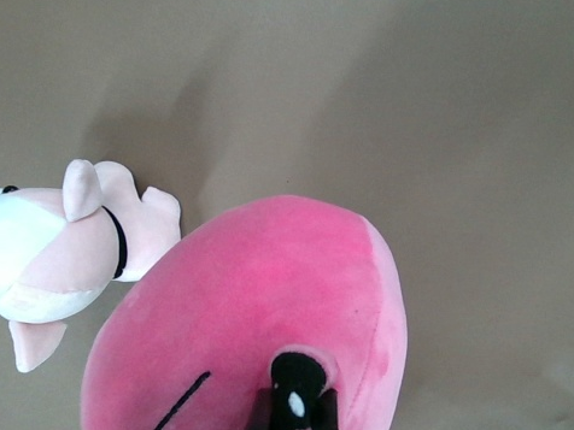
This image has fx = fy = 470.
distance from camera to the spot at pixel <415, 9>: 0.430 metres.
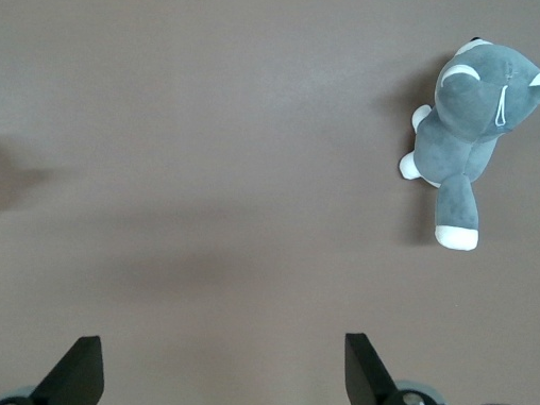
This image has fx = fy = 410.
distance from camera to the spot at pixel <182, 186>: 0.640 metres.
